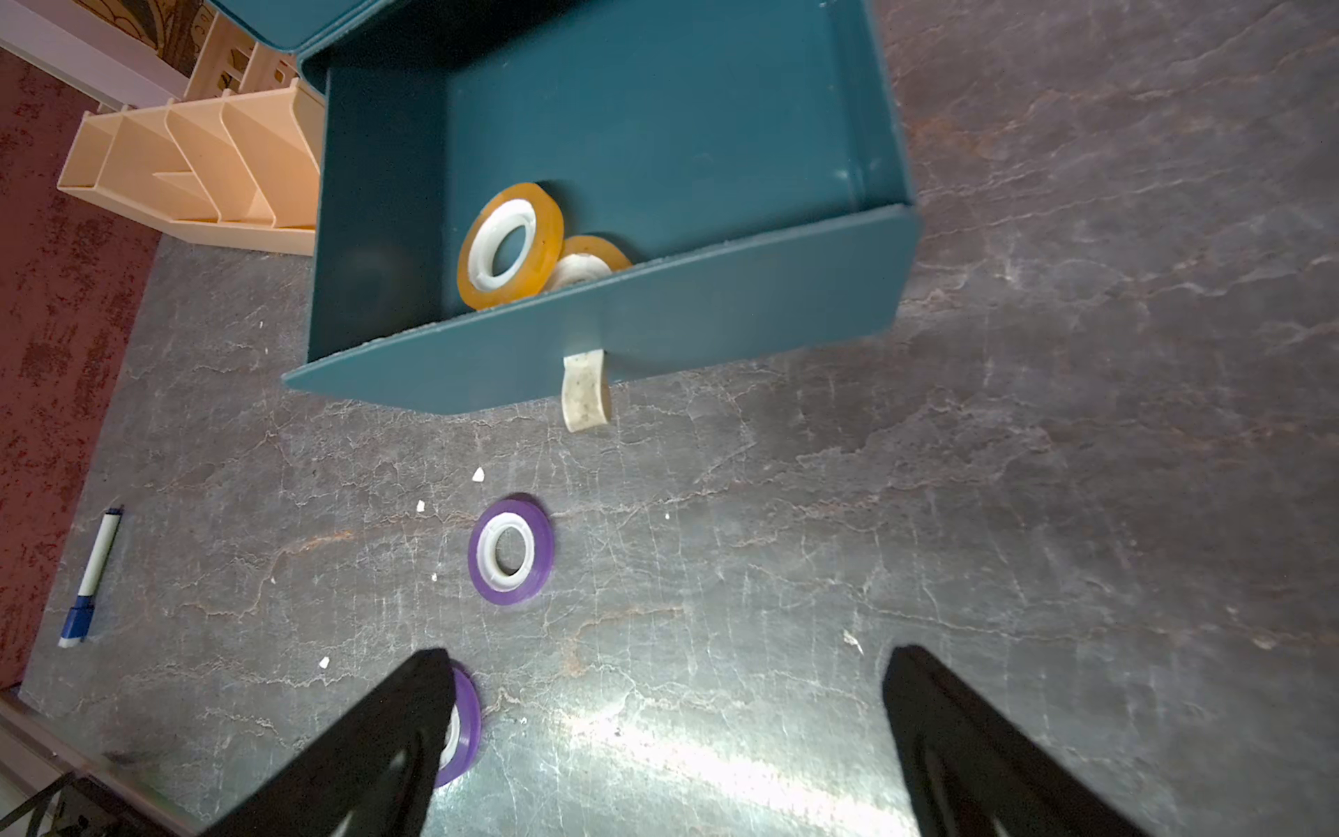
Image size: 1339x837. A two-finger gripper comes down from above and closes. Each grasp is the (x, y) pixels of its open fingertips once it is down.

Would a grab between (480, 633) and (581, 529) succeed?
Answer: No

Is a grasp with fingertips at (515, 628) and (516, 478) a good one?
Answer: Yes

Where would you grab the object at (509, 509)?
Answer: [[510, 626], [513, 481]]

